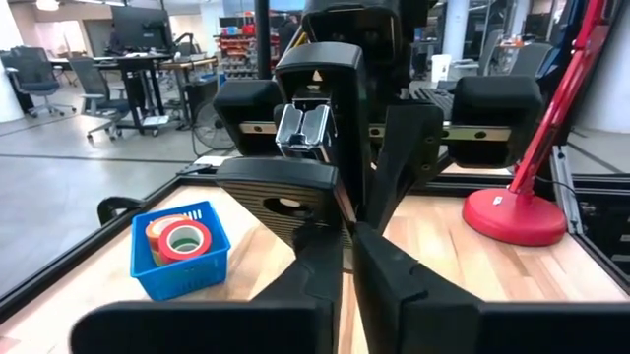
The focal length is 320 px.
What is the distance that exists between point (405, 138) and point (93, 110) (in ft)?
14.48

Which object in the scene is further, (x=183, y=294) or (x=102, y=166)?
(x=102, y=166)

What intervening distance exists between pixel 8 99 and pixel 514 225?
225.70 inches

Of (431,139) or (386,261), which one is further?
(431,139)

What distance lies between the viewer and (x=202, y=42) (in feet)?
13.69

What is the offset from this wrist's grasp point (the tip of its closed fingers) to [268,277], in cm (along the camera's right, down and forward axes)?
(-8.1, 12.1, 34.4)

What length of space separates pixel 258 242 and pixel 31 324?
302 mm

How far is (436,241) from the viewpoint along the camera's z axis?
0.54 m

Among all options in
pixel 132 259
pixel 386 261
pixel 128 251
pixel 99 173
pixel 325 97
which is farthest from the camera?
pixel 99 173

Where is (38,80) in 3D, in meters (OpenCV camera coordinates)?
(-3.433, -1.230, 3.881)

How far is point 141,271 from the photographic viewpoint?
39.4cm

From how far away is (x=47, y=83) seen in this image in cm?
390.0

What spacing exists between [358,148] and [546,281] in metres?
0.46

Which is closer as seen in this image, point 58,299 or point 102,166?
point 58,299

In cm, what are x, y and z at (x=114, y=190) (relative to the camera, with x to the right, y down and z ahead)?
(-174.7, 8.9, 272.0)

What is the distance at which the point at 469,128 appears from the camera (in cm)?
18.3

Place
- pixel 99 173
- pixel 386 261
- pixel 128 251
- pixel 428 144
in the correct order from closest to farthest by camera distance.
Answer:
pixel 386 261
pixel 428 144
pixel 128 251
pixel 99 173

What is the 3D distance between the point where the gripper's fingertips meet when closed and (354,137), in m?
0.04

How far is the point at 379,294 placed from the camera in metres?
0.07

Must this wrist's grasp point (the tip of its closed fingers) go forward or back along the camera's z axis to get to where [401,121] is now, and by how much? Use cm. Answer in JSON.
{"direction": "forward", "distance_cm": 7.3}

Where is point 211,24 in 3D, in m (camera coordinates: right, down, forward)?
(-1.394, -2.041, 4.141)

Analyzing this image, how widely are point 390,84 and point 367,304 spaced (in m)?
0.14

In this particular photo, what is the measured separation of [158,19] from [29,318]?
4.05 m

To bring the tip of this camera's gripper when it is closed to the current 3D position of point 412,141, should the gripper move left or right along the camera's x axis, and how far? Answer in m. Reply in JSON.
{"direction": "right", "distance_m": 0.043}

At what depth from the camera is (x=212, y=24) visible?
4.14 metres

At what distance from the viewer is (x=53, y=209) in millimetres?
2397

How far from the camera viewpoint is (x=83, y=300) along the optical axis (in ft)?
1.40
